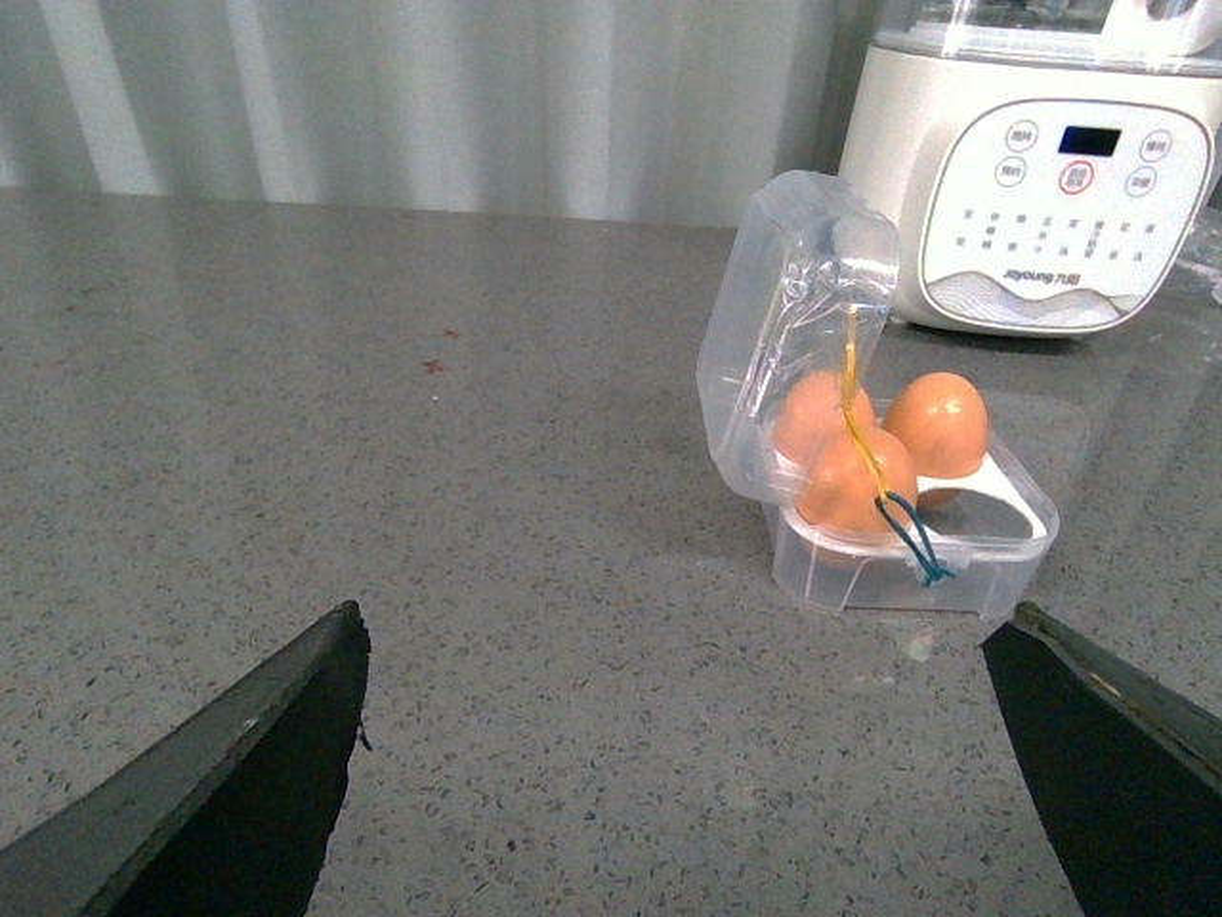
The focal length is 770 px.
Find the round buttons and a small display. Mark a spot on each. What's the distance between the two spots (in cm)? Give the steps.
Round buttons: at (1022, 134), depth ≈ 42.9 cm
Small display: at (1089, 140), depth ≈ 42.6 cm
Gap across the image ≈ 3.7 cm
Depth gap = 42.9 - 42.6 = 0.3 cm
Straight-line distance = √(gap across the image² + depth gap²) = √(3.7² + 0.3²) = 3.7 cm
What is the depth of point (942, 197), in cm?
45.1
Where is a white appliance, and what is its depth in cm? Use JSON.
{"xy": [1041, 182], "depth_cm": 44.0}
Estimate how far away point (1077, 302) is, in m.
0.474
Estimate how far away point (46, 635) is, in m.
0.251
